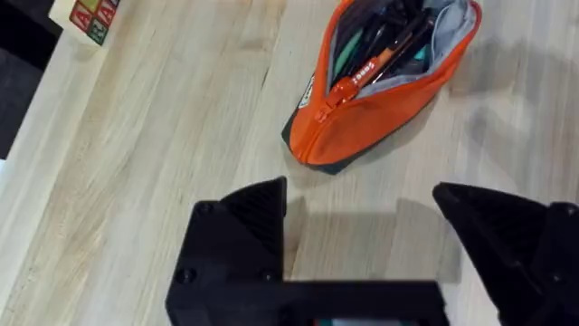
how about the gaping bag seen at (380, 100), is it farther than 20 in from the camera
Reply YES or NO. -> NO.
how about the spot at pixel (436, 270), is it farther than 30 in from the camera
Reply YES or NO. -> NO.
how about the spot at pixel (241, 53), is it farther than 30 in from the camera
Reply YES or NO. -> NO.
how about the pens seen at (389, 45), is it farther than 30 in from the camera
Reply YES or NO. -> NO.
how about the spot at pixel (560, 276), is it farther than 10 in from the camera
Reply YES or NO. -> NO.
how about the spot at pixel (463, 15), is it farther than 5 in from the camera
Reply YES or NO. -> YES.
